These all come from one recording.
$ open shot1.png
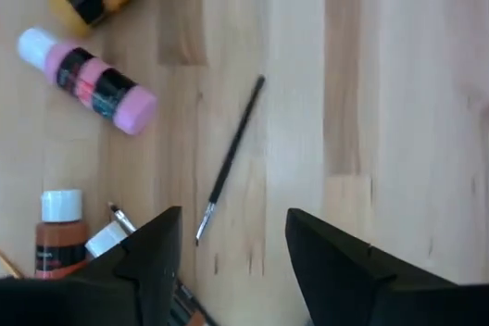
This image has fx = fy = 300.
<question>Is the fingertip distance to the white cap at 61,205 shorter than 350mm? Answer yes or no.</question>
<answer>yes</answer>
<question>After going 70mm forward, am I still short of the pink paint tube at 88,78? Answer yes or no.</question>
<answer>yes</answer>
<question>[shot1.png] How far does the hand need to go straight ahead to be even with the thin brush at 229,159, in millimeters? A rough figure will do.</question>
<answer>125mm</answer>
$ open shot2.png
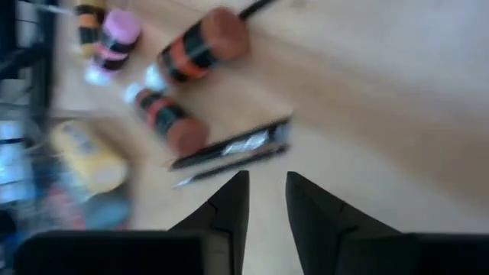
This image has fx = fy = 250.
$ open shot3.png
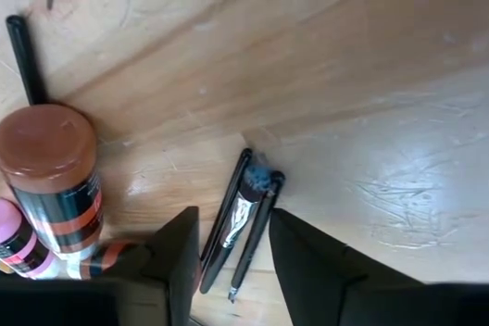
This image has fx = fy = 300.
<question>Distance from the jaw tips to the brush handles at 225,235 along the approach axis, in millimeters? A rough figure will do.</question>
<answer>16mm</answer>
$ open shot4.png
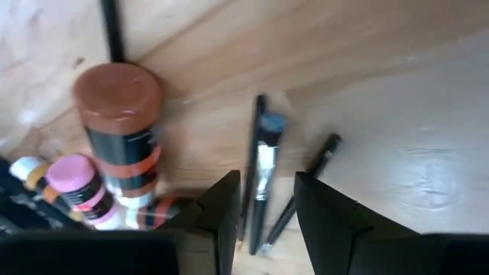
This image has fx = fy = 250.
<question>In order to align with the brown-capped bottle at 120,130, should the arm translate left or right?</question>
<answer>left</answer>
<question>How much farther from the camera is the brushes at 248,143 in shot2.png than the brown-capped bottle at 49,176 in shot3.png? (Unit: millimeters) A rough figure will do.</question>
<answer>81mm</answer>
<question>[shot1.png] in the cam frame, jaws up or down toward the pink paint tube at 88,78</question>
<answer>up</answer>
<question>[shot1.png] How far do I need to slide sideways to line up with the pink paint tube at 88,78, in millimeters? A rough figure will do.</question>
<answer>91mm to the left</answer>
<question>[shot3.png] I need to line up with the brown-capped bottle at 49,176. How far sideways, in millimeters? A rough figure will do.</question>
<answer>63mm to the left</answer>
